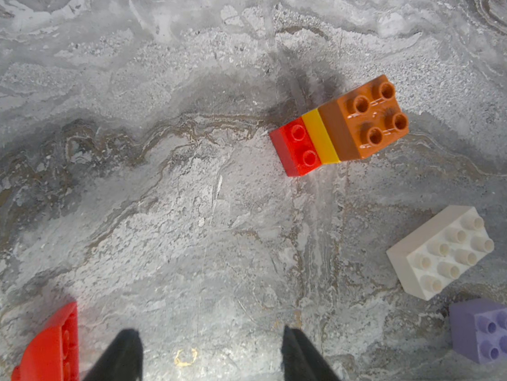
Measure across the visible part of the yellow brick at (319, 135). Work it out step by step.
Actual size ≈ 3.1 cm
Edges: (309, 112), (331, 163)
Apparent size = √((331 − 309)² + (163 − 112)²) = 56 px
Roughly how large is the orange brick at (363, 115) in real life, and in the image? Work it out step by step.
Actual size ≈ 3.2 cm
Edges: (351, 91), (380, 149)
Apparent size = √((380 − 351)² + (149 − 91)²) = 65 px
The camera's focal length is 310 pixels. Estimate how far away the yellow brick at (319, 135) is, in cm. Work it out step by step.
Depth = focal length × actual size / apparent size = 310 × 3.1 / 56 = 17.2 cm
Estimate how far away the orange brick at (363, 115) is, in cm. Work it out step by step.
Depth = focal length × actual size / apparent size = 310 × 3.2 / 65 = 15.3 cm
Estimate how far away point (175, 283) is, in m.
0.19
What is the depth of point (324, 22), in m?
0.21
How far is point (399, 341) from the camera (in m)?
0.22
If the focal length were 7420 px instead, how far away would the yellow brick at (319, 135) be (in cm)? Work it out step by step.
Depth = focal length × actual size / apparent size = 7420 × 3.1 / 56 = 410.8 cm
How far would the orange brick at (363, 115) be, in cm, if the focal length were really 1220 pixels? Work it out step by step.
Depth = focal length × actual size / apparent size = 1220 × 3.2 / 65 = 60.1 cm
